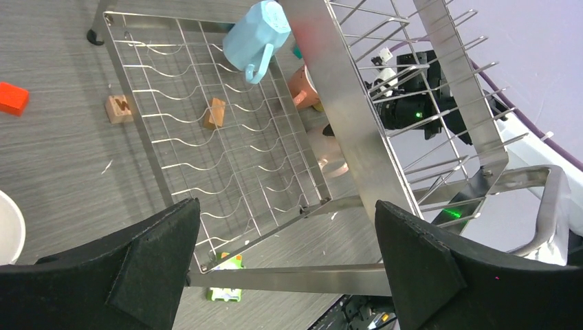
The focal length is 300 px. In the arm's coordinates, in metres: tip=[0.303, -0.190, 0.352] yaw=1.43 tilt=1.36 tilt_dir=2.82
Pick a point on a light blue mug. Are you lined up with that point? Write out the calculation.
Light blue mug: pixel (256, 38)
Where the gripper would land if lowered vertically: (129, 261)
Gap right in the picture: about 0.087 m
Gap up in the picture: about 0.338 m
Picture right, in the arm's axes = (cos(yaw), sin(yaw)) = (cos(1.43), sin(1.43)) = (0.140, 0.990)
Picture up, in the arm's axes = (-sin(yaw), cos(yaw)) = (-0.990, 0.140)
Move = gap right * picture right + gap up * picture up = 0.087 * (0.140, 0.990) + 0.338 * (-0.990, 0.140) = (-0.322, 0.133) m
Goal = tip + move = (0.303, -0.190) + (-0.322, 0.133) = (-0.019, -0.057) m
Length of the move = sqrt((-0.322)^2 + 0.133^2) = 0.348 m
Lined up (within 0.02 m)? 0.348 >= 0.02, so no
